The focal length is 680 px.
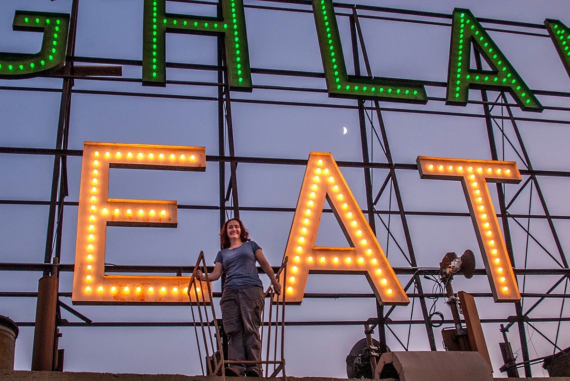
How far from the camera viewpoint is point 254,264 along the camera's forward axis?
6.77 meters

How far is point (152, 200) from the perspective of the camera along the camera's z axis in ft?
25.7

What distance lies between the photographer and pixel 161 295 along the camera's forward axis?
24.6 ft

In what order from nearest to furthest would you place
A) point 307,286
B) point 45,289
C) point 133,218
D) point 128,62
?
point 45,289 → point 133,218 → point 128,62 → point 307,286

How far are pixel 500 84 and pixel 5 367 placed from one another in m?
8.42

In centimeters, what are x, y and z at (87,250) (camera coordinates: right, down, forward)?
(-216, 66, 745)

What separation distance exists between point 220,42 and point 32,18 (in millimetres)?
4267

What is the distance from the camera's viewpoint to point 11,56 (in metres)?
9.45

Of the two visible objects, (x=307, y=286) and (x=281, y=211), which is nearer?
(x=281, y=211)

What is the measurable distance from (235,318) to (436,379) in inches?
74.0

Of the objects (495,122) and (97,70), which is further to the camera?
(495,122)

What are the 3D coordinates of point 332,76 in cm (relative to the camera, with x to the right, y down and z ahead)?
(74, -177, 1062)

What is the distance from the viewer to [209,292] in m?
6.19

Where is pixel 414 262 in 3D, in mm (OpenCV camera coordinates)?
(2217, 1229, 11688)

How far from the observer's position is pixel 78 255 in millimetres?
7410

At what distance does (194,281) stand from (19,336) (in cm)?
1129

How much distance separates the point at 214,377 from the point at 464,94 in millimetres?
7155

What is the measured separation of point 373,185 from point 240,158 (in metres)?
9.94

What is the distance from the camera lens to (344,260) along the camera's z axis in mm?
8086

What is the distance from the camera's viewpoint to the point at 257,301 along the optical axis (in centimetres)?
641

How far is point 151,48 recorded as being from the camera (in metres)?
10.1

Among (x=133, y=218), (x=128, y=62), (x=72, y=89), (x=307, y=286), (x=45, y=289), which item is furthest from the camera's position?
(x=307, y=286)

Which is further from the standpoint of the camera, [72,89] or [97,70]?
[72,89]
